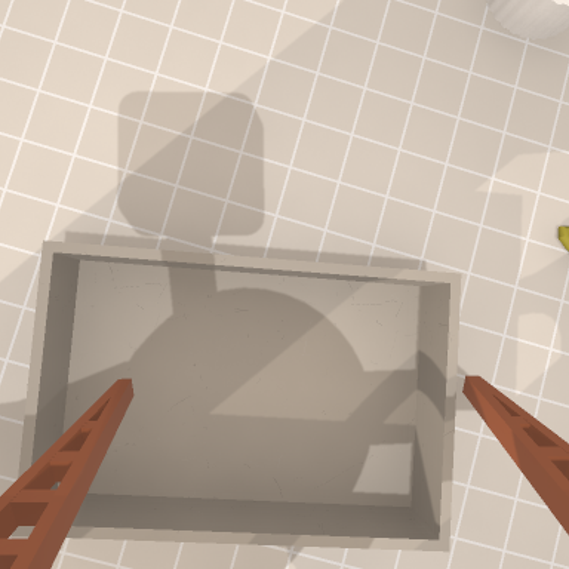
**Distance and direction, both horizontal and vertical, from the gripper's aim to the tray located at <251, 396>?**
1.6 cm to the left and 1.3 cm down, then it's aligned.

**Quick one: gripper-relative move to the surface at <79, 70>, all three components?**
About 7.9 cm to the left, 9.7 cm up and 5.9 cm forward.

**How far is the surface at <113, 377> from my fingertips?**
Around 6.5 cm, I'd say.

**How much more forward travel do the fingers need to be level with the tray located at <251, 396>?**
That'd be 1.1 cm.

